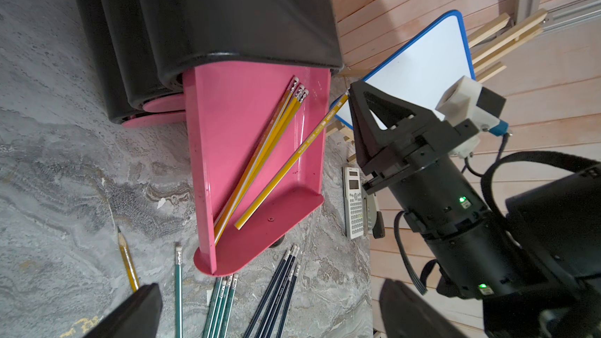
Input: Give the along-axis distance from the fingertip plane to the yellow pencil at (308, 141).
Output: approx. 16.4 cm
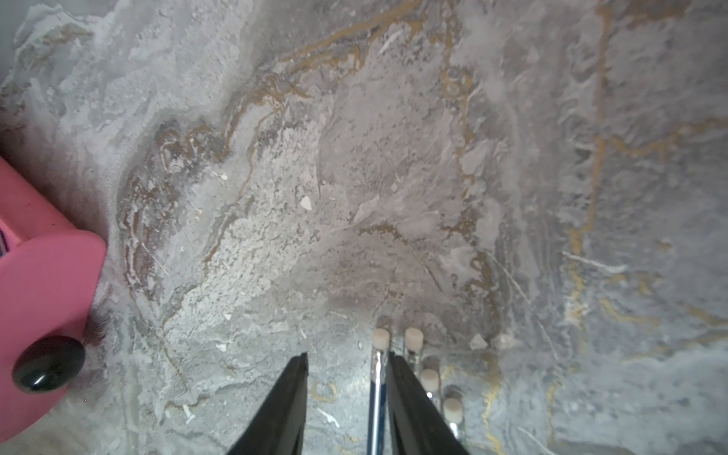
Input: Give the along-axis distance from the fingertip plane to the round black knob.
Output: approx. 3.9 cm
